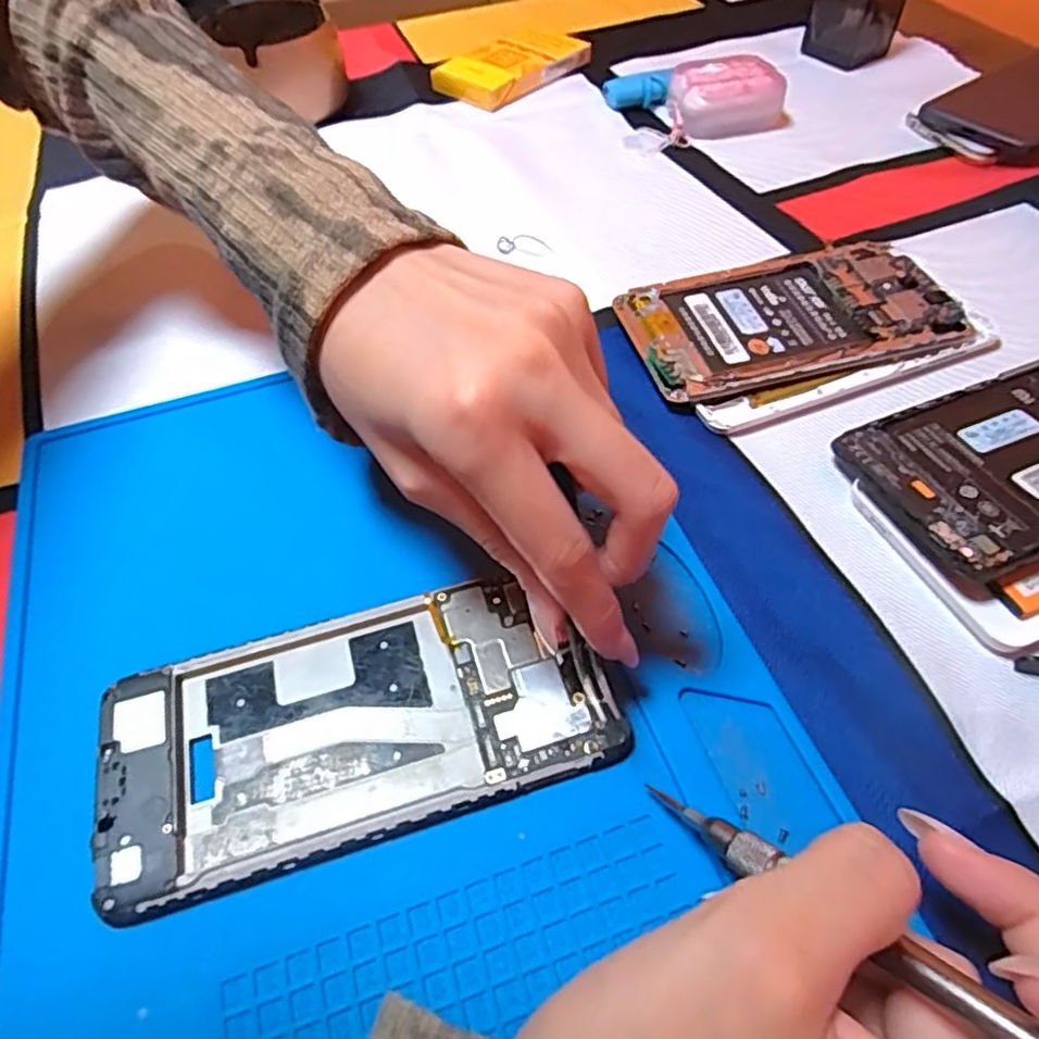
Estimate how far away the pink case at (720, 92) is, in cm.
43.9
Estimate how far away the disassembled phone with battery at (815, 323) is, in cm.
31.7
